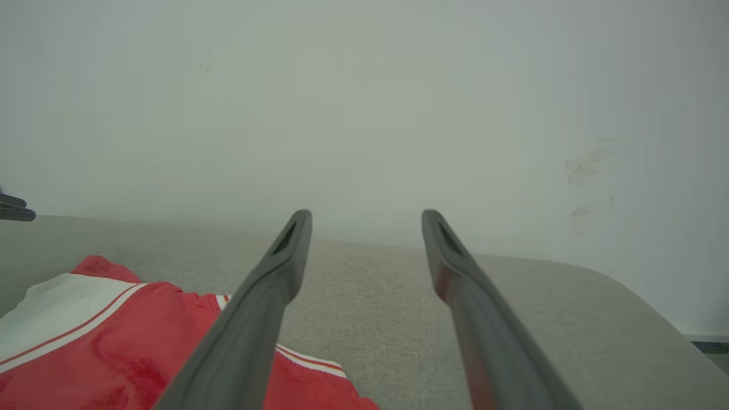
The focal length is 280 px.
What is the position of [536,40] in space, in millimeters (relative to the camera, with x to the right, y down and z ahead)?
(293, -275, 458)

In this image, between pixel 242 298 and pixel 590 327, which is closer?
pixel 242 298

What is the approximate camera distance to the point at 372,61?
49.2cm

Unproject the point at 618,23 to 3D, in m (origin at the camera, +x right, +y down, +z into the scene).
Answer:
(0.425, -0.299, 0.436)

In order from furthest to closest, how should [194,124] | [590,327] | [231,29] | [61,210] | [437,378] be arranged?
[61,210]
[194,124]
[231,29]
[590,327]
[437,378]

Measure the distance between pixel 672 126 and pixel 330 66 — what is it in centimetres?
64.2

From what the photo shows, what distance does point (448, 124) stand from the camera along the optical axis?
20.47 inches

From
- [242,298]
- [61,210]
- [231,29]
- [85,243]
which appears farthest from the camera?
[61,210]

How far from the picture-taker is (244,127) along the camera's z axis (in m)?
0.553

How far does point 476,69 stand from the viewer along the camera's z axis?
483 millimetres

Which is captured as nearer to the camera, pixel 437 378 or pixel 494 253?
pixel 437 378

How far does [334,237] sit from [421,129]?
297 millimetres

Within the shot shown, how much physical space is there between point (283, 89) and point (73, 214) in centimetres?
65.6

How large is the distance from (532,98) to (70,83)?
36.41 inches

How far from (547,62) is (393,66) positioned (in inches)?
10.43

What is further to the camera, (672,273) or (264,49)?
(672,273)

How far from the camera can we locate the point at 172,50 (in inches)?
20.15

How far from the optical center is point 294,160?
0.569m

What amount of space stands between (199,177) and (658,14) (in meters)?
0.907

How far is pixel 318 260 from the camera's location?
0.378 m

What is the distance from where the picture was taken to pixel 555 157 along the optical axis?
524 mm

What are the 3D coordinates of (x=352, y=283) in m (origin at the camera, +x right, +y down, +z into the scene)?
(-0.013, 0.097, 0.334)

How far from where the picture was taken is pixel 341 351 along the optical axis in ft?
0.802
